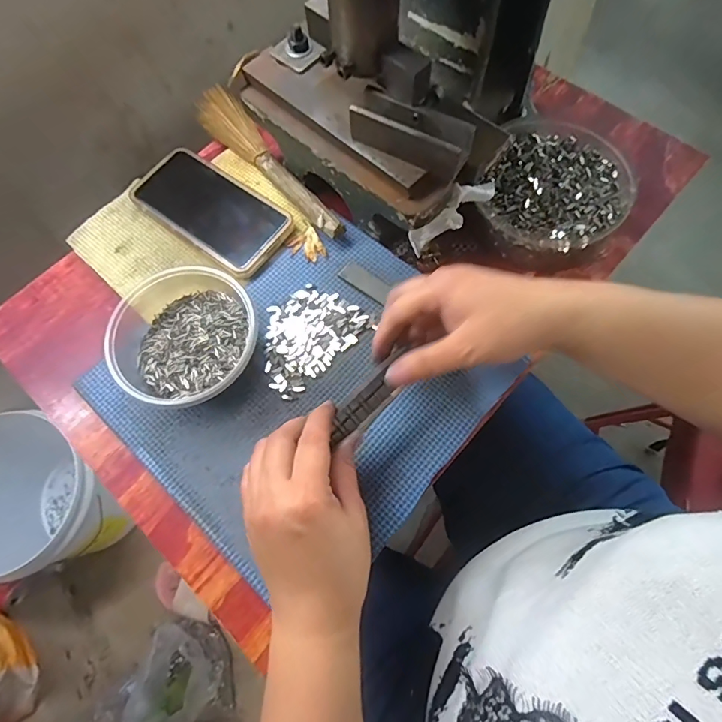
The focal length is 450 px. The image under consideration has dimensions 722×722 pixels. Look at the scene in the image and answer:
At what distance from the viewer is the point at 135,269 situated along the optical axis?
0.417 metres

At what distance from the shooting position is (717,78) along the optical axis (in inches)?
55.71

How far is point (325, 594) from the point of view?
24.8 centimetres

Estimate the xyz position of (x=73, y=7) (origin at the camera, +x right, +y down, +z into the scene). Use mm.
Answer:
(-288, -353, 447)

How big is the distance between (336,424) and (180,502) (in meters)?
0.144

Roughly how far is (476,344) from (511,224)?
0.542 ft

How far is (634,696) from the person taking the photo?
17.8cm

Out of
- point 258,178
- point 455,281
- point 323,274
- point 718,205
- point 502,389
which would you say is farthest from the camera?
point 718,205

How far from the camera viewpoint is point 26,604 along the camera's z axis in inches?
32.73

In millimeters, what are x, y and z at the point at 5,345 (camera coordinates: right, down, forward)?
(-323, -14, 407)

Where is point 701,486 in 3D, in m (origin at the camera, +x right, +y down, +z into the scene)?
(0.489, 0.181, 0.641)

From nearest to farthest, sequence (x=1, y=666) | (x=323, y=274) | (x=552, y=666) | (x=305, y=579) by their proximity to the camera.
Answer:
(x=552, y=666), (x=305, y=579), (x=323, y=274), (x=1, y=666)

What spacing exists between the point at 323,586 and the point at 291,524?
3.9 cm

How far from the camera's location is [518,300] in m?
0.273

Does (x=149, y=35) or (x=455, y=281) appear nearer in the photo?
(x=455, y=281)

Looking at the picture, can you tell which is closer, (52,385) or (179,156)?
(52,385)

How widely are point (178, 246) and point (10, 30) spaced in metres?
0.265

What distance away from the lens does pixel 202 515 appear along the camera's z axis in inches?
13.34

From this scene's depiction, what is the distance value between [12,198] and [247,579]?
545 millimetres

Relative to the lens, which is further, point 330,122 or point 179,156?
point 179,156

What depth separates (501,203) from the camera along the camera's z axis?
39.5 centimetres

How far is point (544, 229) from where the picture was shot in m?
0.384

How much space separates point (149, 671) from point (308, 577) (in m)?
0.787
